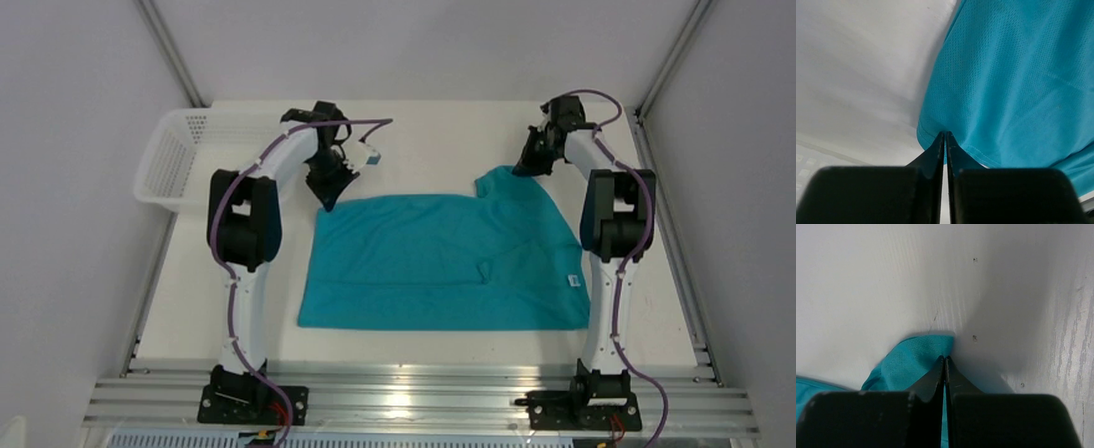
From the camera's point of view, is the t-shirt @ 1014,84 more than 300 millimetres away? no
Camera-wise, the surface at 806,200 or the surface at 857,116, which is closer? It's the surface at 806,200.
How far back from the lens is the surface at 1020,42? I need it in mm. About 123 millimetres.
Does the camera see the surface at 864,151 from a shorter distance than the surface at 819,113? no
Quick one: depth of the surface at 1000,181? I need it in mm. It's roughly 34 millimetres from the lens.
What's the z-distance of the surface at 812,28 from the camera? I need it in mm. Looks like 114 millimetres.
